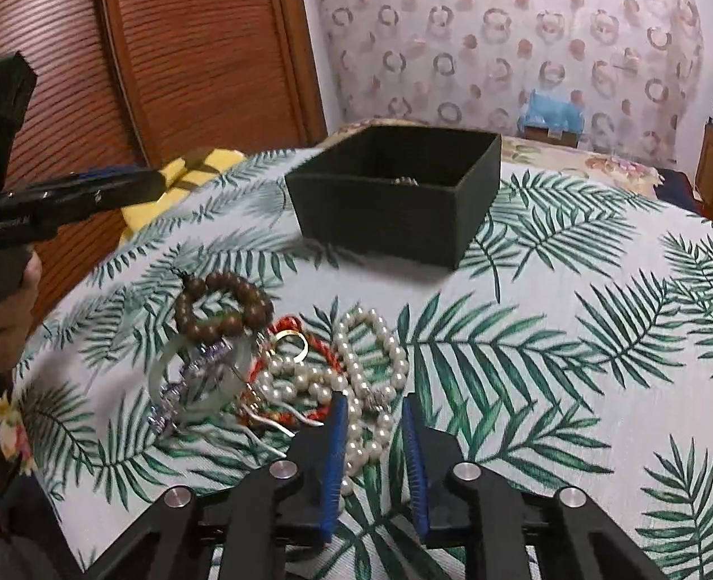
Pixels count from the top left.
Range to the surface at column 407, row 521? Tell me briefly.
Answer:
Measured from the camera, the surface at column 407, row 521 is 0.110 m away.
Range to the black box seen at column 394, row 204? Tell me briefly.
Answer:
Measured from the camera, the black box seen at column 394, row 204 is 0.205 m away.
Range to the leaf-print cloth seen at column 602, row 389? Tell me briefly.
Answer:
Measured from the camera, the leaf-print cloth seen at column 602, row 389 is 0.131 m away.
Range to the surface at column 512, row 204? Tell me briefly.
Answer:
Measured from the camera, the surface at column 512, row 204 is 0.268 m away.
Range to the surface at column 142, row 419? Tell me briefly.
Answer:
Measured from the camera, the surface at column 142, row 419 is 0.165 m away.
Range to the surface at column 381, row 545? Tell me briefly.
Answer:
Measured from the camera, the surface at column 381, row 545 is 0.104 m away.
